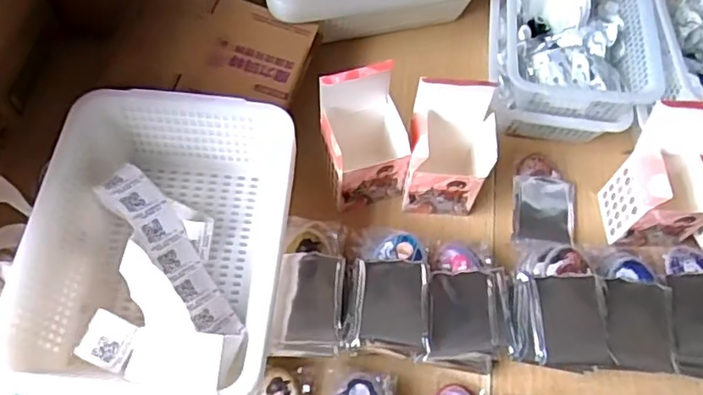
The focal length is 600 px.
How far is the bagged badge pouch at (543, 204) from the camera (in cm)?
84.4
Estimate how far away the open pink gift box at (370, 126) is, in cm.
77.0
